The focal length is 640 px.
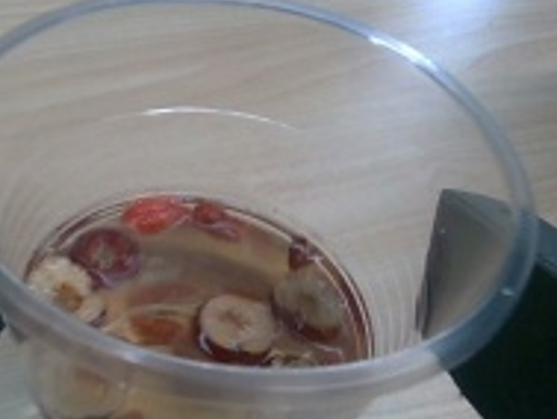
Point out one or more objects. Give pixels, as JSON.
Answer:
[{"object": "clear plastic cup", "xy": [234, 284]}]

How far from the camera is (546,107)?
0.278 metres

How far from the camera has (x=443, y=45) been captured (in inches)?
11.64

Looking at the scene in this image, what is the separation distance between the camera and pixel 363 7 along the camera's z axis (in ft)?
1.006

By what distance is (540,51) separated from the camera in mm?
308

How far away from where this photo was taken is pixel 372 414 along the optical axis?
0.165 m

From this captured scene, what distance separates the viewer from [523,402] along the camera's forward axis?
0.088m
